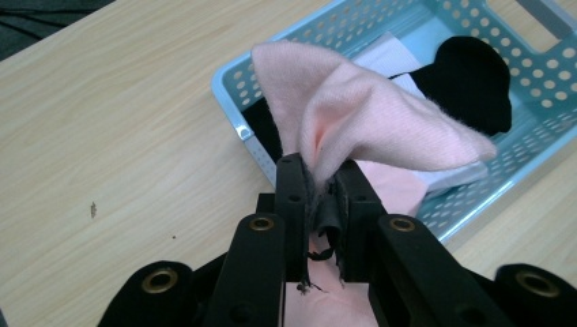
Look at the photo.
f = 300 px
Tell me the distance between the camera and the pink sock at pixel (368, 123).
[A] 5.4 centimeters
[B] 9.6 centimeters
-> B
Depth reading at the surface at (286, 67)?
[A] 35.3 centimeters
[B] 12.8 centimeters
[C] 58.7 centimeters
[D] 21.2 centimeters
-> B
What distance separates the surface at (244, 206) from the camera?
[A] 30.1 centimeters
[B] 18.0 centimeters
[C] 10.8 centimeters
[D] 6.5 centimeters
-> A
